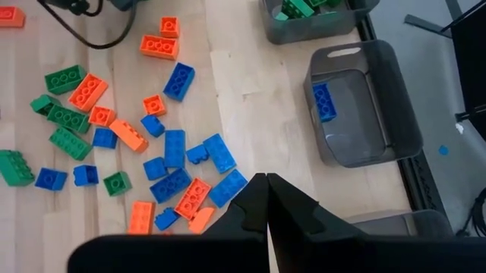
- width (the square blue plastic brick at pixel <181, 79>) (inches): 1.5
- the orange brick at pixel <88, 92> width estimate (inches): 1.6
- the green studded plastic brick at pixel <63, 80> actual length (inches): 2.8
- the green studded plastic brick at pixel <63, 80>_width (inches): 1.6
